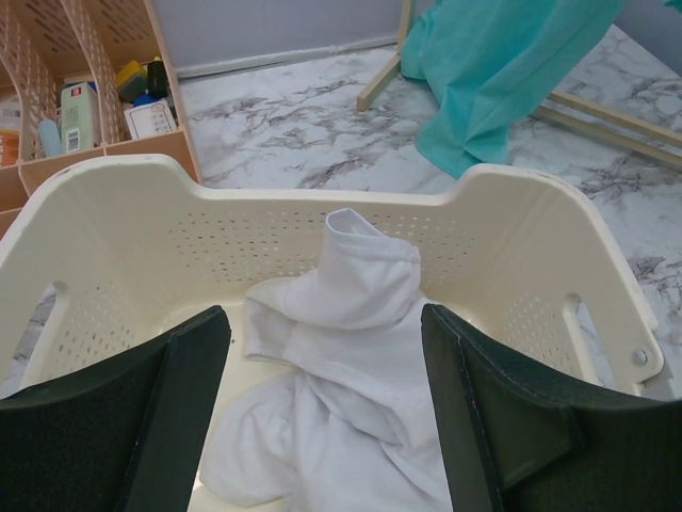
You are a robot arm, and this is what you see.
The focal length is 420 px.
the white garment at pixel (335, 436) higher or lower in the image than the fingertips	lower
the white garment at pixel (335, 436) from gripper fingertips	20.3 cm
